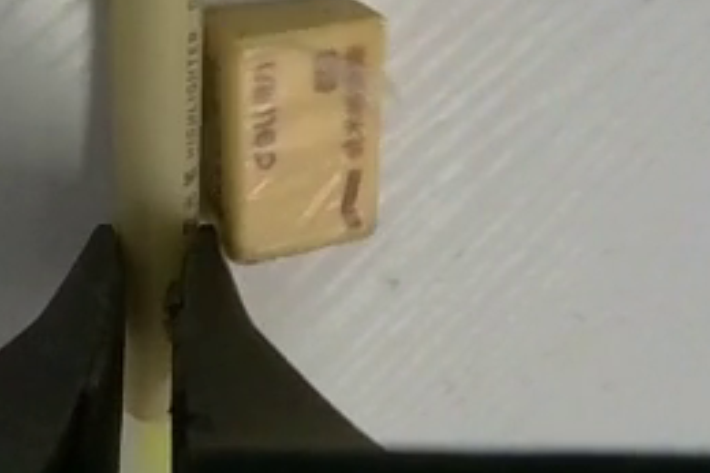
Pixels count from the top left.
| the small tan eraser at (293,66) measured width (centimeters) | 2 |
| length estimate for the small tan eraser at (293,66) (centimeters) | 3 |
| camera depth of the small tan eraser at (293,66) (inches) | 5 |
